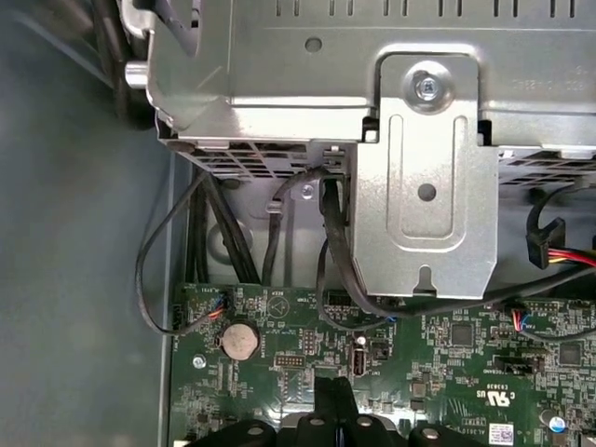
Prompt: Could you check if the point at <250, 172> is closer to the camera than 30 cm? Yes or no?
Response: yes

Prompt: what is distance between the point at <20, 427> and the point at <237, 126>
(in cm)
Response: approx. 11.5 cm

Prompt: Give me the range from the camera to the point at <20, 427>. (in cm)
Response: approx. 10.7 cm

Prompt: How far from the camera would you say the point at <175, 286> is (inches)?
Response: approx. 8.4 in

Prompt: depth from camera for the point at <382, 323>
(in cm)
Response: approx. 20.5 cm

